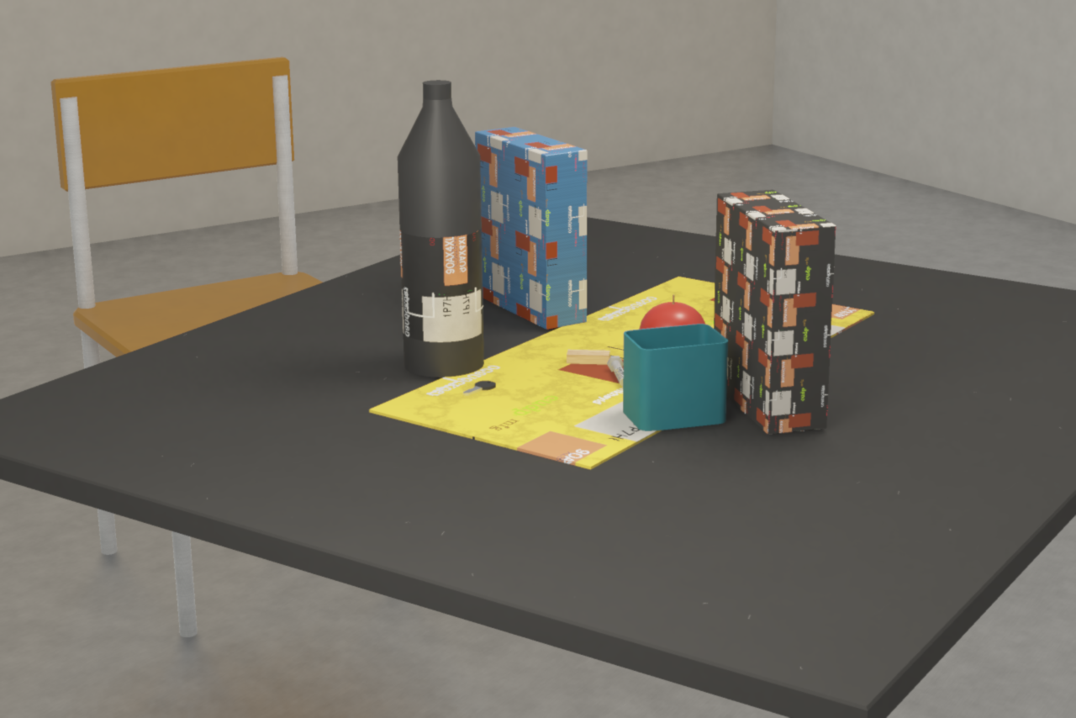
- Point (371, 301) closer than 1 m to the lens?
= no
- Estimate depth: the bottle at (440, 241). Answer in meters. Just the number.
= 1.9
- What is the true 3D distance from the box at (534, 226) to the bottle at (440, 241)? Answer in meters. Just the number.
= 0.2
